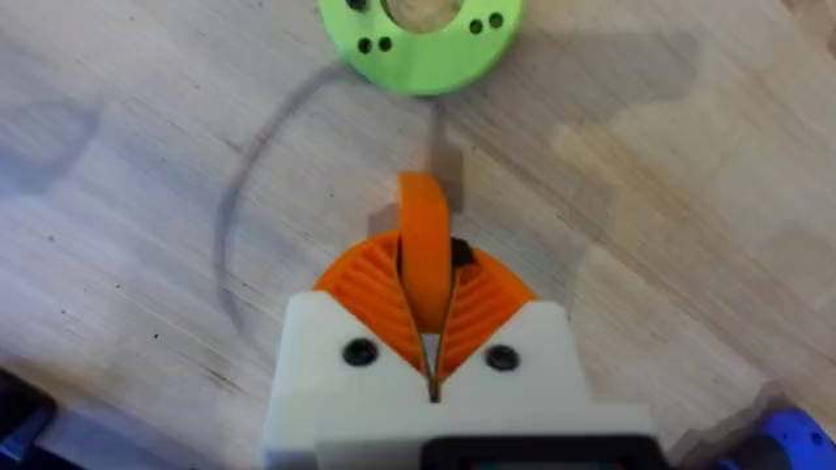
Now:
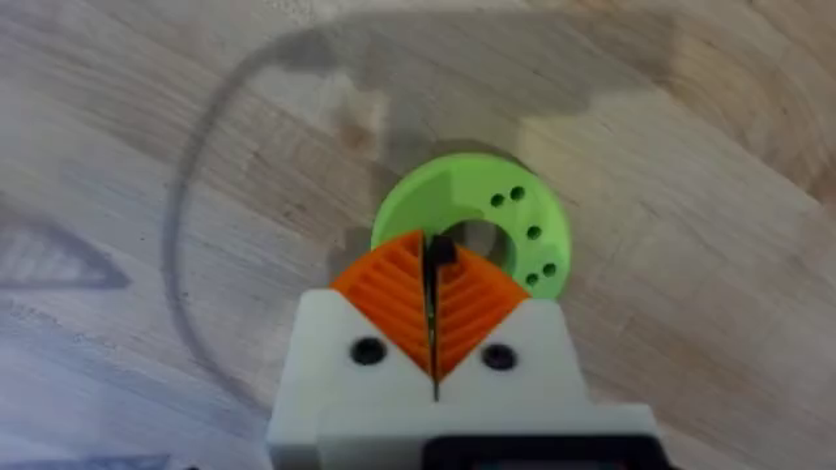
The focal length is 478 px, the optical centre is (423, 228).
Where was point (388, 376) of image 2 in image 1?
moved
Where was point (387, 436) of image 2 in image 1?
moved
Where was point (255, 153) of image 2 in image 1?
out of view
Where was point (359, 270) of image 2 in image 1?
moved
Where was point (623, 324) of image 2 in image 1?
[575, 125]
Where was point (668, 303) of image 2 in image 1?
[624, 109]
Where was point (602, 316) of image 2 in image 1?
[554, 112]
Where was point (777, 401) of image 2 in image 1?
[727, 246]
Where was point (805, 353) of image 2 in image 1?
[762, 193]
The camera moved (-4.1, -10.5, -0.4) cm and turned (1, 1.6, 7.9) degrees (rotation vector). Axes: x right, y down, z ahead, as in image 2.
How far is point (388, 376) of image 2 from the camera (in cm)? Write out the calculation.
Match in image 1: it moved, so can't triangulate
Depth ≈ 13.2 cm
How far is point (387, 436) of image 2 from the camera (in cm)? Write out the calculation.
Match in image 1: it moved, so can't triangulate
Depth ≈ 10.5 cm
